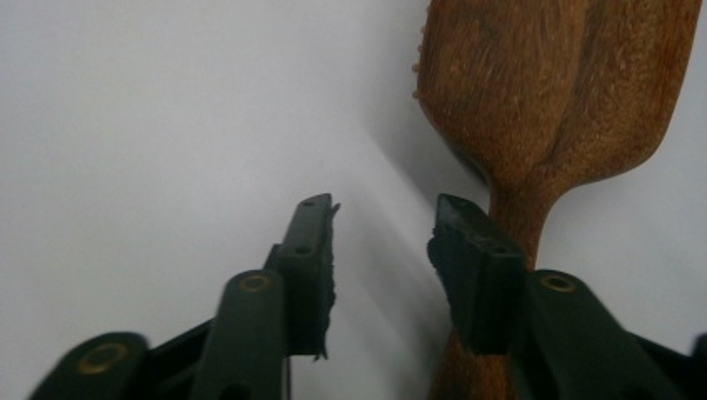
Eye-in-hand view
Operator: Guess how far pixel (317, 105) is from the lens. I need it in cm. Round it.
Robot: 15 centimetres
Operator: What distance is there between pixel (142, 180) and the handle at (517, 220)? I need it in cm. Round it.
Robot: 14 centimetres
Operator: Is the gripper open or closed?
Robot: It's open.
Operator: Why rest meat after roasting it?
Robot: Resting helps the meat keep more of its juices when it's cut.
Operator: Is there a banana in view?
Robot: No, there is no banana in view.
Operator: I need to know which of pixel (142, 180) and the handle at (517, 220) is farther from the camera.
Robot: Pixel (142, 180)
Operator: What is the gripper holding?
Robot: Nothing.
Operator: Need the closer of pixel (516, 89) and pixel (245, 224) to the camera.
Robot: Pixel (516, 89)
